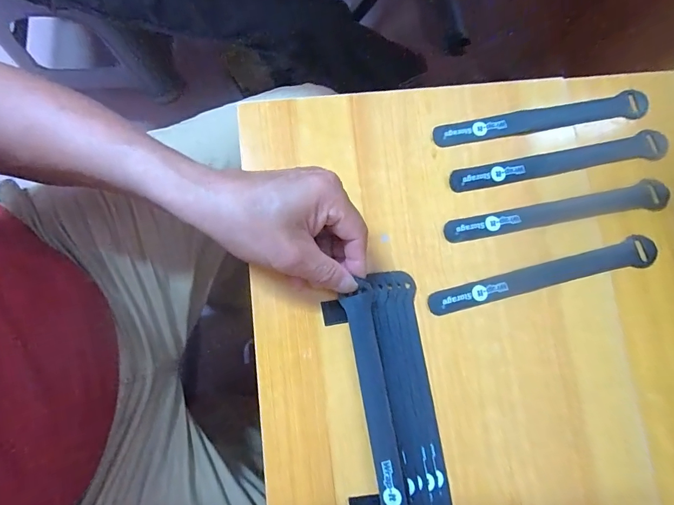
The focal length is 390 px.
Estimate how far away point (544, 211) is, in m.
0.33
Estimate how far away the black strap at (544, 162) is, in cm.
33.9
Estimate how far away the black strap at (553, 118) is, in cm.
34.7
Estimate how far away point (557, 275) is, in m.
0.32
